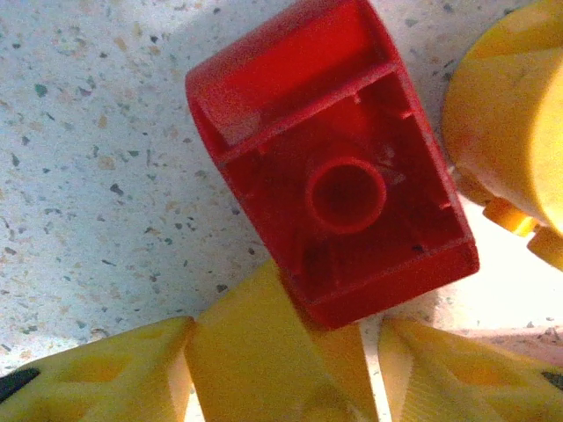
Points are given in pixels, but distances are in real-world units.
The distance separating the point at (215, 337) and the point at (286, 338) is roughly 2.0cm.
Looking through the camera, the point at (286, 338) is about 6.6cm away.
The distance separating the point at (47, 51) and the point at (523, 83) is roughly 8.7cm.
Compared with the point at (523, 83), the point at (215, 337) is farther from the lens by 3.3cm.
